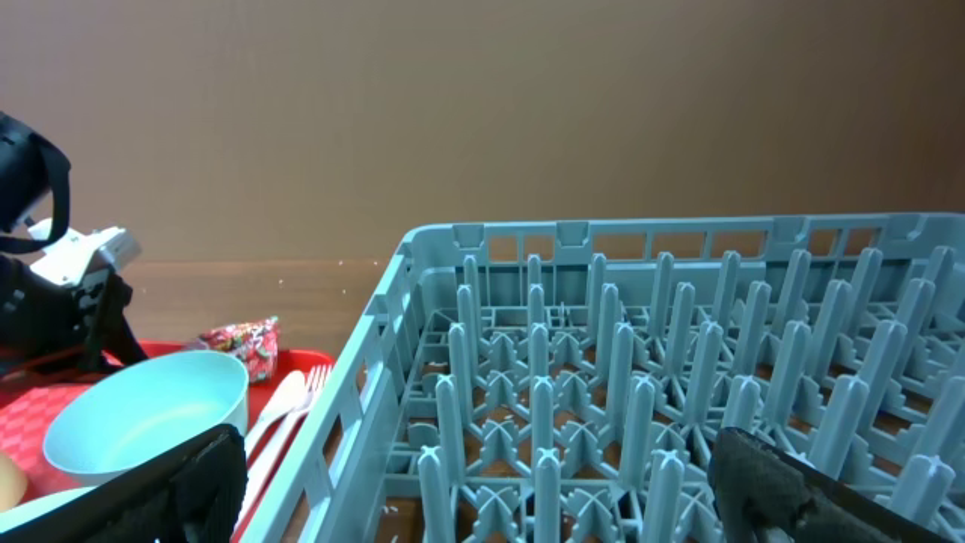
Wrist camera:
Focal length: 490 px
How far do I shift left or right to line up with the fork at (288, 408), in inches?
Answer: Left: 5.7 in
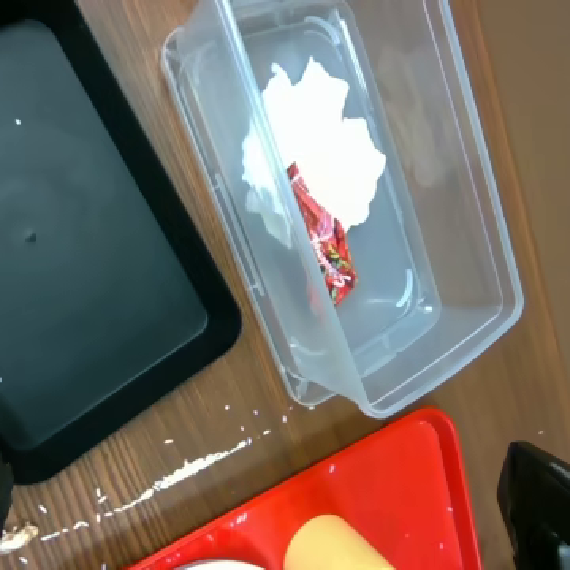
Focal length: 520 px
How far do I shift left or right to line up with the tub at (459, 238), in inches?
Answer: Right: 7.1 in
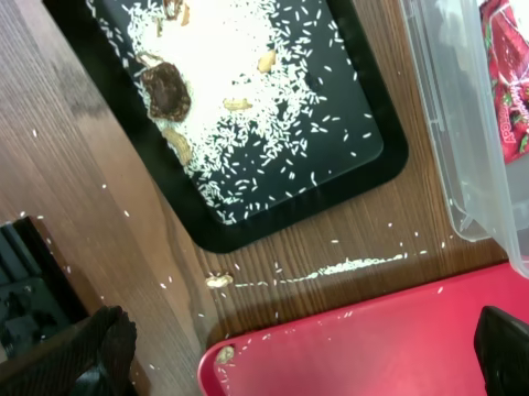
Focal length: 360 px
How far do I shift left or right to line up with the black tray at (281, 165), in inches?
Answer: Left: 0.8 in
